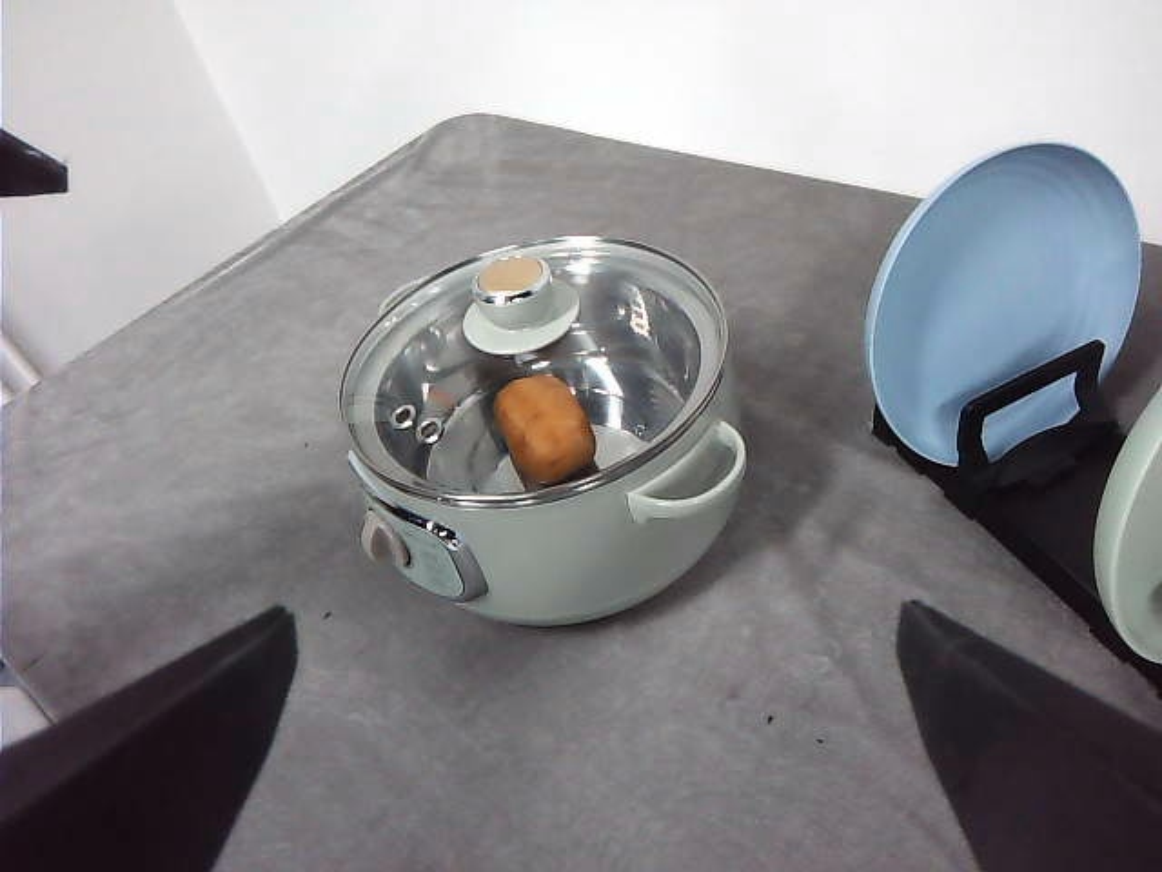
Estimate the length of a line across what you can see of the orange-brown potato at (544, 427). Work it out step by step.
True size ≈ 5.3 cm
Edges: (507, 443), (583, 412)
Apparent size = sqrt((583 - 507)^2 + (443 - 412)^2) = 82 px
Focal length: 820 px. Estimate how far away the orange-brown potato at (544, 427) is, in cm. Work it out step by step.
Depth = focal length * true size / apparent size = 820 * 5.3 / 82 = 53.0 cm
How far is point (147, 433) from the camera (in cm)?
73.4
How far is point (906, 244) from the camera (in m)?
0.470
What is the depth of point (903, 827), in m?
0.406
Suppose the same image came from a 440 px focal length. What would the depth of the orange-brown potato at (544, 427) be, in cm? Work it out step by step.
Depth = focal length * true size / apparent size = 440 * 5.3 / 82 = 28.4 cm
